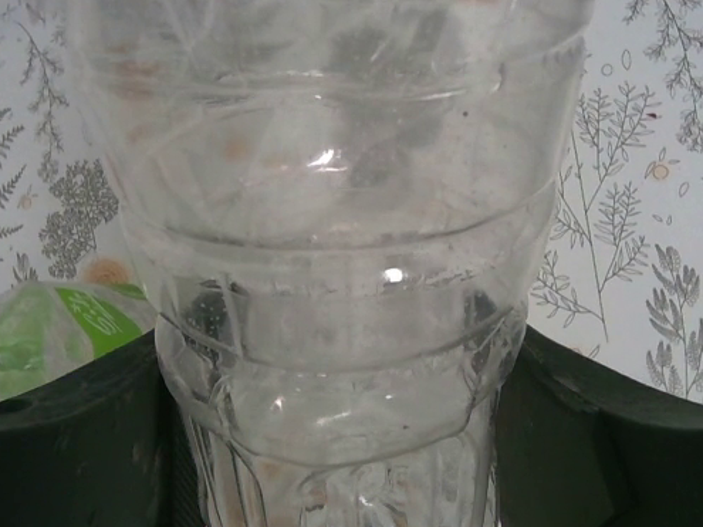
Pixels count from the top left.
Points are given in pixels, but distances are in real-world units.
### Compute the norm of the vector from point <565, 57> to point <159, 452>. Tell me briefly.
31.3 cm

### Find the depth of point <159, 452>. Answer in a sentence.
Its depth is about 9.6 cm.

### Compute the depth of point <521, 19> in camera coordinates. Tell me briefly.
Approximately 32.8 cm.

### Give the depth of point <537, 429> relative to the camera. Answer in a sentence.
It's 9.0 cm away.

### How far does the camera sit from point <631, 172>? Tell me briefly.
Around 29.4 cm.

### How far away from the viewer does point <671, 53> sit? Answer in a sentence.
The depth is 29.2 cm.

